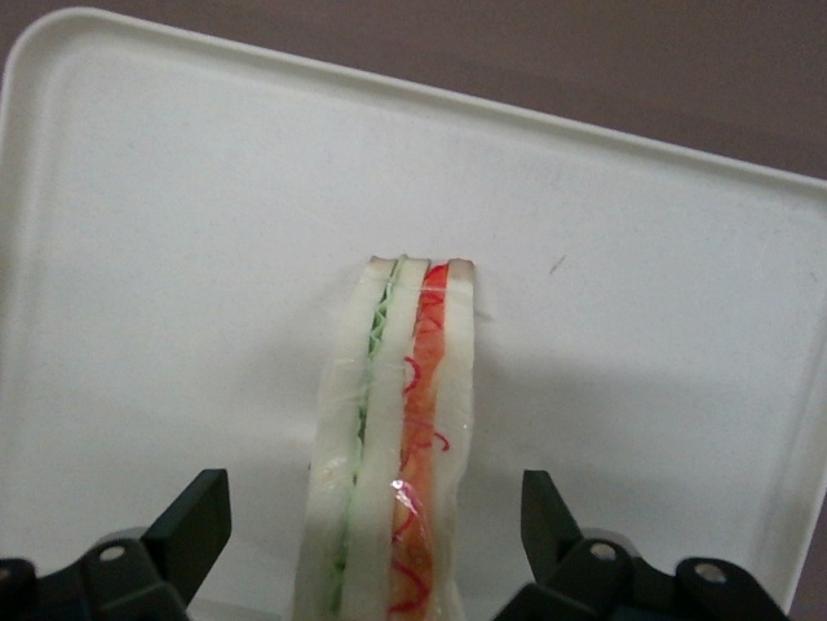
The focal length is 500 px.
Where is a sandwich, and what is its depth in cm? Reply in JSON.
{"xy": [394, 441], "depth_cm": 14.3}
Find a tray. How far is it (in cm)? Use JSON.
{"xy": [195, 259], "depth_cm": 22.2}
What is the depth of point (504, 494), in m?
0.232
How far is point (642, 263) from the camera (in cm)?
22.3
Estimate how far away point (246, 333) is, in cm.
22.5
